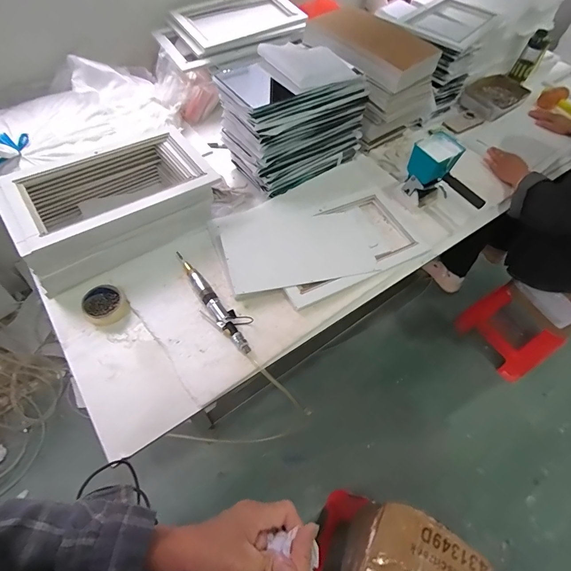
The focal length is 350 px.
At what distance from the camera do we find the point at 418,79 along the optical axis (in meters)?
1.033

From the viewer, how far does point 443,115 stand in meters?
1.325

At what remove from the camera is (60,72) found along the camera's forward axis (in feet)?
3.695

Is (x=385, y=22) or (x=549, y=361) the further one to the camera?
(x=549, y=361)

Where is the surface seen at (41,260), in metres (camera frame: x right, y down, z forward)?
(-0.509, -0.052, 0.733)

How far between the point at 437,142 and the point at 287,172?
1.353 ft

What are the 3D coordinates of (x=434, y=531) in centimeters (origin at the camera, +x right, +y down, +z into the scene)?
(36.7, 60.8, 86.7)

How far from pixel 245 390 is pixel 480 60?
1632 mm

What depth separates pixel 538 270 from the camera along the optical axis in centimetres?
122.4

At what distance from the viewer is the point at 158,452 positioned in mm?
1376

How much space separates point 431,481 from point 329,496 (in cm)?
42.1

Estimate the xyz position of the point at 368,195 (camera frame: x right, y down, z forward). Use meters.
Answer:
(0.246, -0.267, 1.046)

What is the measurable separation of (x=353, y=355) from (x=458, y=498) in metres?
0.683

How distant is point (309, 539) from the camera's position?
14.29 inches

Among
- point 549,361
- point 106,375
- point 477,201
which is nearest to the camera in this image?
point 106,375

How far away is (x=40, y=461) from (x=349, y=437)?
49.06 inches

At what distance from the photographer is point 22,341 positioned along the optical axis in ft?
5.383

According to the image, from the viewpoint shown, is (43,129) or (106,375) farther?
(43,129)

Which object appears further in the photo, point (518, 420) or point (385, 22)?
point (518, 420)

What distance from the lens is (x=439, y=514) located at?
1.365 metres

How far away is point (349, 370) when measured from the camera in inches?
62.07

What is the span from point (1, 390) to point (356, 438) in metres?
1.484

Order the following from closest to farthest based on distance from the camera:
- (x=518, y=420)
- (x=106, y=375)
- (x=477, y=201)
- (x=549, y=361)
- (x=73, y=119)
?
(x=106, y=375) → (x=477, y=201) → (x=73, y=119) → (x=518, y=420) → (x=549, y=361)
